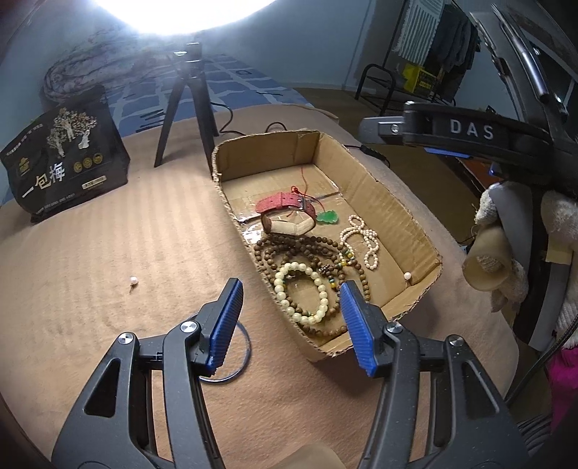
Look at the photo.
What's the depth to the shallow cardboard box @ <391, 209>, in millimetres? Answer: Maybe 252 mm.
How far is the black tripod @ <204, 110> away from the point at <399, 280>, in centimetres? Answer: I'd say 32.9 cm.
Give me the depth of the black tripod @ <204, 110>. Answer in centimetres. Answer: Depth: 25.2 cm.
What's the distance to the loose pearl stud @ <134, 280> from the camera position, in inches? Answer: About 7.5 in from the camera.
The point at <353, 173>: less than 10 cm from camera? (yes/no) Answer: No
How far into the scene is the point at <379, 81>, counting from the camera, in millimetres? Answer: I'd estimate 1433 mm.
